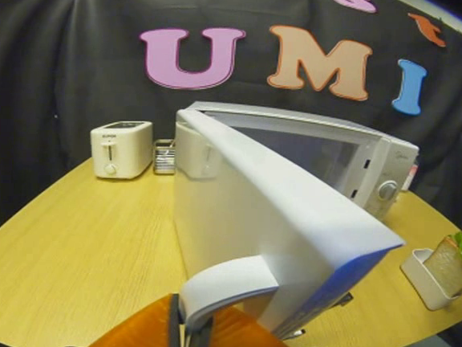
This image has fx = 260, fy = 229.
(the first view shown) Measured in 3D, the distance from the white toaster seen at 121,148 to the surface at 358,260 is 62 centimeters.
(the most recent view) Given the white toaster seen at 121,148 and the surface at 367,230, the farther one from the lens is the white toaster seen at 121,148.
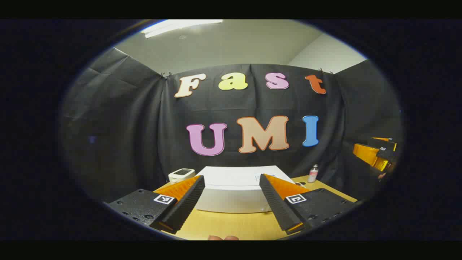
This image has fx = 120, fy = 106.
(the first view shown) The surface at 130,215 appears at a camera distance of 45 centimeters.
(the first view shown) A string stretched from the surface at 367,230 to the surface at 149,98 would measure 80 centimeters.
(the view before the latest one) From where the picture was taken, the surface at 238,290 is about 10 centimeters away.
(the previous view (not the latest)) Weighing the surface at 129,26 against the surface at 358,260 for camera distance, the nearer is the surface at 358,260.
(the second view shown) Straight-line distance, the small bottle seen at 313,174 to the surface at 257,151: 41 centimeters.
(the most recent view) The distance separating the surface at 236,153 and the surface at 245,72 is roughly 65 centimeters.
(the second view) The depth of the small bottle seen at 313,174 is 52 centimeters.
